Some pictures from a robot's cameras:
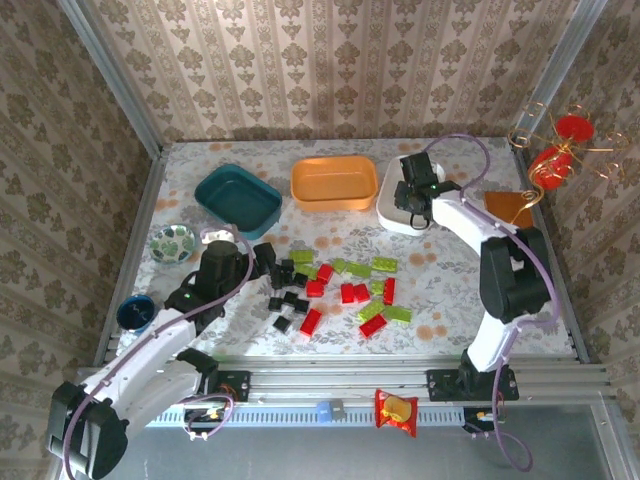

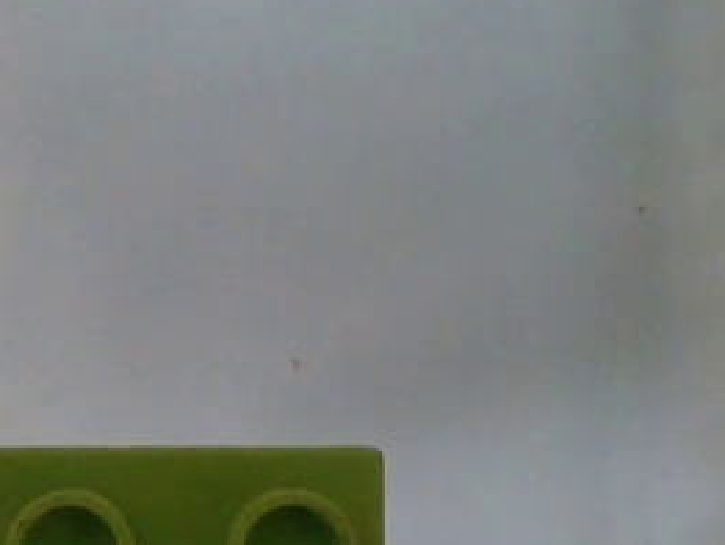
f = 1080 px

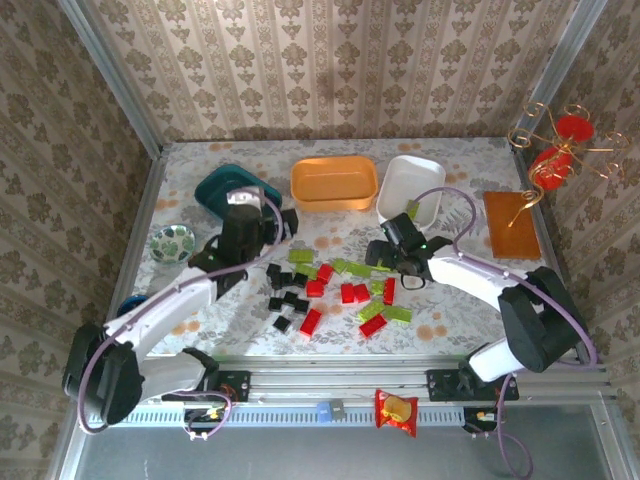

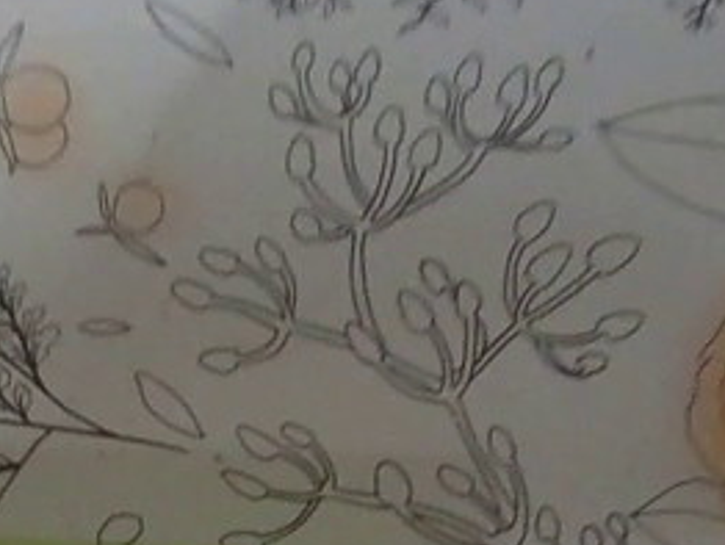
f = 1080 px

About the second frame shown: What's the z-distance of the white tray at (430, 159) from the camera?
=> About 8.5 inches from the camera.
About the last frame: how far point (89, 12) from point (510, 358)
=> Somewhere around 2.7 inches.
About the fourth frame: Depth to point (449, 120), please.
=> Roughly 5.5 inches.
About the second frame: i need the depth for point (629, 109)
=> Somewhere near 8.6 inches.
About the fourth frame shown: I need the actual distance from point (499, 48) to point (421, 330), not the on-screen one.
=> roughly 1.4 inches
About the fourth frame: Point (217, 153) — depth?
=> Maybe 5.5 inches.
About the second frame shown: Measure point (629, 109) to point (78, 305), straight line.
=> Just about 4.3 inches.
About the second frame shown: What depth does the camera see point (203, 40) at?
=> 8.8 inches from the camera.
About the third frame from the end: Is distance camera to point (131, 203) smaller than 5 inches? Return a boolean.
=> false
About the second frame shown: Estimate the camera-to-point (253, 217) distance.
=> The camera is 8.3 inches from point (253, 217).
